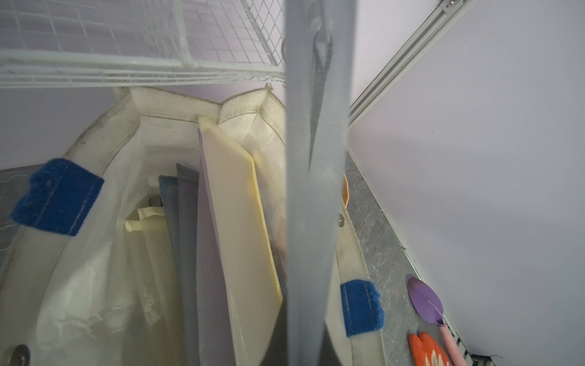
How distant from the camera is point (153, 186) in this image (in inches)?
9.43

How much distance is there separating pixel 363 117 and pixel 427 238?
0.364 metres

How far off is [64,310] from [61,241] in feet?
0.140

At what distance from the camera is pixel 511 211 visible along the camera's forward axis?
43.0 centimetres

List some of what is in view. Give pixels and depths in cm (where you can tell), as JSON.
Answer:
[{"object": "pouch", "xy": [311, 206]}, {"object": "bag", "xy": [177, 105], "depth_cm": 17.1}]

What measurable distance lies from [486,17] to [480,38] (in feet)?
0.105

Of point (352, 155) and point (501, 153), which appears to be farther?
point (352, 155)

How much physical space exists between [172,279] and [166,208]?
0.230 ft

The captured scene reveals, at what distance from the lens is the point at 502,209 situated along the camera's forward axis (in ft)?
1.438

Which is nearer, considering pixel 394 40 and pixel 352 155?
pixel 394 40

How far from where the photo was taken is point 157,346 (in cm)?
19.5

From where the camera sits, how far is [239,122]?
0.741ft

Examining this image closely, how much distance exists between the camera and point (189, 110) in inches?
6.99

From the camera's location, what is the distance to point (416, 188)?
1.806ft

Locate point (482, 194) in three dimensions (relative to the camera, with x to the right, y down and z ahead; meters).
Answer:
(0.416, 0.030, 0.457)

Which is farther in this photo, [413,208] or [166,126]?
[413,208]

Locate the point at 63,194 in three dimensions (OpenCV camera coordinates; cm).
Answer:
(-13.5, 0.8, 11.9)

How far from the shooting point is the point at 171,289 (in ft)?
0.691
